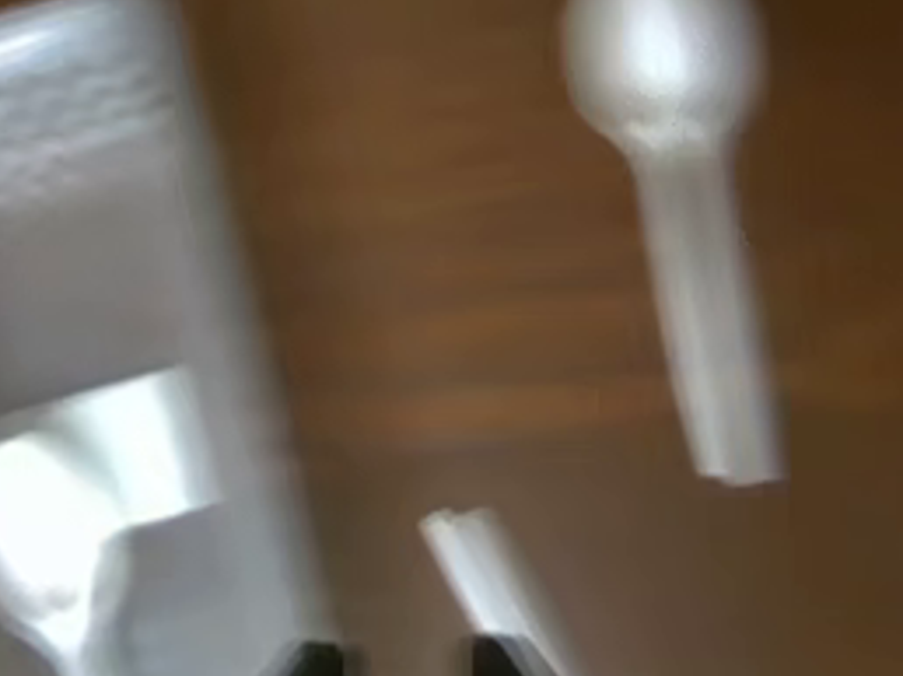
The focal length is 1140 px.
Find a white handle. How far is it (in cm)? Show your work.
Position in the image: (698, 250)
Endpoints: (681, 155), (738, 486)
Apparent size = sqrt((738 - 681)^2 + (486 - 155)^2) = 336 px
True size: about 10.6 cm
Depth = focal length * true size / apparent size = 1140 * 10.6 / 336 = 36.0 cm
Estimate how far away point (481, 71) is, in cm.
37.1
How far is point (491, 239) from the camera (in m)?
0.37
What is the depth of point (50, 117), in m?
0.34
